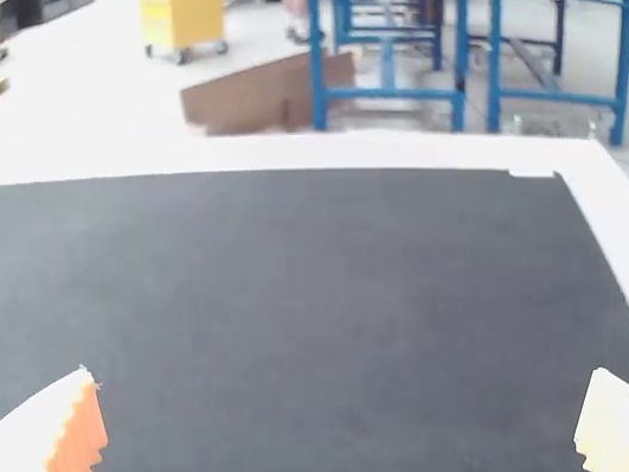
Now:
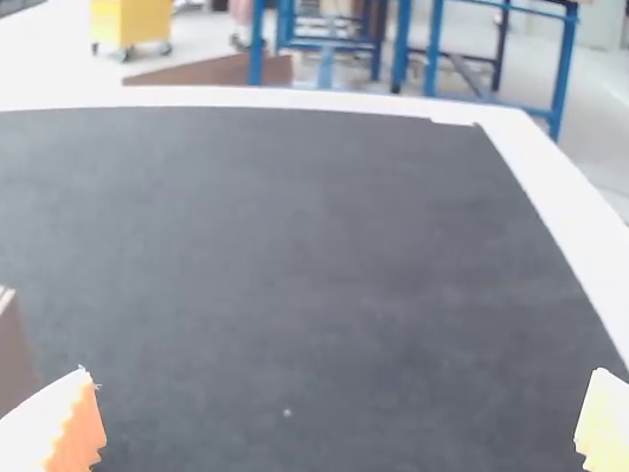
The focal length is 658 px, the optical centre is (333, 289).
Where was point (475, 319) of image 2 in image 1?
[563, 458]
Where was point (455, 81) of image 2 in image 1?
[517, 65]
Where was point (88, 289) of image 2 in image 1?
[171, 444]
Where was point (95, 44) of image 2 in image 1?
[148, 46]
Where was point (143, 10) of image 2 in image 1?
[195, 10]
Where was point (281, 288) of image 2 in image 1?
[370, 435]
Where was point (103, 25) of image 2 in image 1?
[155, 27]
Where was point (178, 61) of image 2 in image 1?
[236, 64]
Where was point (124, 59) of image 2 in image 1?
[180, 62]
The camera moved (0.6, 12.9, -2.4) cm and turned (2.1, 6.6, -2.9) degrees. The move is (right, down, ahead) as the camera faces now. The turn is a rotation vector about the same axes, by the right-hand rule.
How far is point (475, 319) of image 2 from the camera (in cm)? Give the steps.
In image 1: (563, 458)
Lens distortion: too large to triangulate
Depth by eye ~ 48.8 cm
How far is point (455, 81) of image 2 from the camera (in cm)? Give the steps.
In image 1: (517, 65)
Lens distortion: too large to triangulate
Depth by eye ~ 429.5 cm
